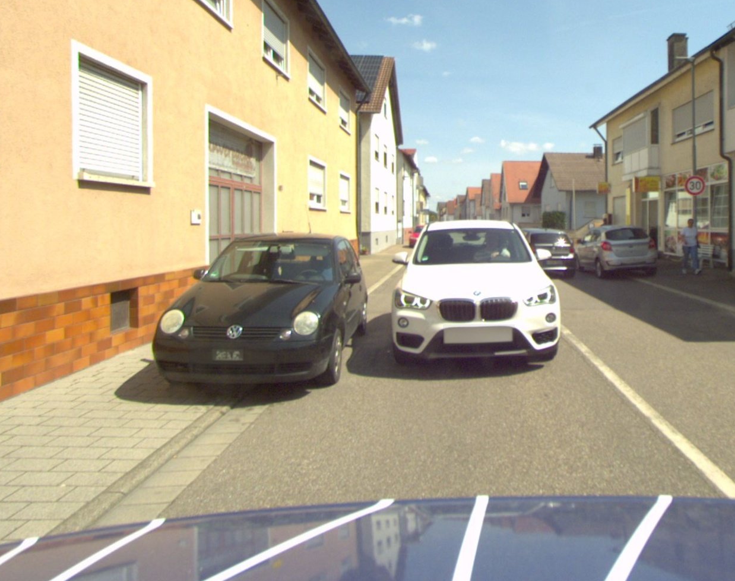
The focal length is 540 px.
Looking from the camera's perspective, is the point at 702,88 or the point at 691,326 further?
the point at 702,88

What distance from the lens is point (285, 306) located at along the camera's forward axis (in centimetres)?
562

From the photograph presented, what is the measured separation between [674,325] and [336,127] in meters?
13.1

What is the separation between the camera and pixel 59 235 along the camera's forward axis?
6129 mm

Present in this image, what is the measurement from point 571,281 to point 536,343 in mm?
9692

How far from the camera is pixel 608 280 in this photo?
1497 cm

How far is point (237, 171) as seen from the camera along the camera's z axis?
36.2ft

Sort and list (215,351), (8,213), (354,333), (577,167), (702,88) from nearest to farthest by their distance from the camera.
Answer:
1. (215,351)
2. (8,213)
3. (354,333)
4. (702,88)
5. (577,167)

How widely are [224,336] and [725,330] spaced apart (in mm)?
7473

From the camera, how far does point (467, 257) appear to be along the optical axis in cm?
872

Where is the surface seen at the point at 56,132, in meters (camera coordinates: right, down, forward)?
(-2.93, -1.59, 5.95)

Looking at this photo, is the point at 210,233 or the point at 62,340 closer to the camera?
the point at 62,340

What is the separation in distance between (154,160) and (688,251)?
44.0 feet

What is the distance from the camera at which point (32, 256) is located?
5823mm

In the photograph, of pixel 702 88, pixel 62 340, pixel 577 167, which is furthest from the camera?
pixel 577 167

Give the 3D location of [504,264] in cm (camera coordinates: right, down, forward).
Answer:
(205, -37, 760)

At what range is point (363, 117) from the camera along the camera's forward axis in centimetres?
2567

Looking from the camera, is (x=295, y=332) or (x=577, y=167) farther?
(x=577, y=167)

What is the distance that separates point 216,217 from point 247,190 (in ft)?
5.13

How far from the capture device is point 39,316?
5830mm

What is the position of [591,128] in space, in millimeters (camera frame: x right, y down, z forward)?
(11809, -8390, 25765)

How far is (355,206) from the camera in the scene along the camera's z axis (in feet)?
71.9

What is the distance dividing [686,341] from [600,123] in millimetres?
20763
